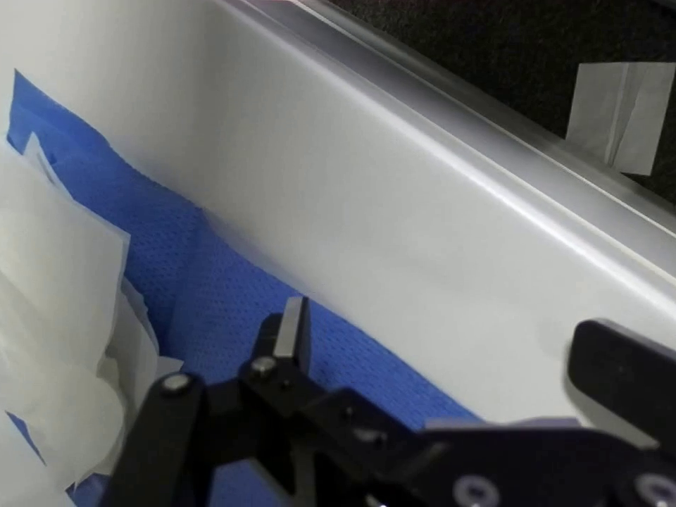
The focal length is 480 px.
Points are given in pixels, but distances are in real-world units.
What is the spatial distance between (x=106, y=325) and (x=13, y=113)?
195 millimetres

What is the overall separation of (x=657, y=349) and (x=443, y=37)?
108.0 cm

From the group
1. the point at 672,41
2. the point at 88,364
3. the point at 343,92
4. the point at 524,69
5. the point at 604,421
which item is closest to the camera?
the point at 604,421

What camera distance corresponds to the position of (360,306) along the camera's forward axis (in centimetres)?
18.8

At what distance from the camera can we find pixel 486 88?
1.026 m

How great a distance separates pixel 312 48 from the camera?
19.5 cm

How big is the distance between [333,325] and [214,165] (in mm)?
94

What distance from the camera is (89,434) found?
27.8 centimetres

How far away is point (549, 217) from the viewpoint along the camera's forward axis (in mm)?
149

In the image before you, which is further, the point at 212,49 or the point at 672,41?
the point at 672,41

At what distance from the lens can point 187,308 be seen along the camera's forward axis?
24.2cm

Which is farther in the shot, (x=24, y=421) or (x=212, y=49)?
(x=24, y=421)

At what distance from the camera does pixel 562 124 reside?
95.3cm

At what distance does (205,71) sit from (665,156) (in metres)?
0.928

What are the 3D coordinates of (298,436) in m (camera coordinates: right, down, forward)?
(-0.008, 0.036, 0.096)

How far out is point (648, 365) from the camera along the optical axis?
117mm

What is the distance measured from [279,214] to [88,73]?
0.158 m

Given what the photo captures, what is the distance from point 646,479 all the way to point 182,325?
21.5 cm

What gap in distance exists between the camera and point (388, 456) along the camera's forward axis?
0.079 m

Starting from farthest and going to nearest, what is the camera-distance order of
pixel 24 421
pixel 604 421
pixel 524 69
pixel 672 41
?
pixel 524 69, pixel 672 41, pixel 24 421, pixel 604 421

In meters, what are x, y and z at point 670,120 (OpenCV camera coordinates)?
(0.596, -0.239, 0.858)

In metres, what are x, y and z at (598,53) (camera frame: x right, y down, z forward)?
(0.491, -0.378, 0.903)

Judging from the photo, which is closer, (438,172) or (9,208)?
(438,172)
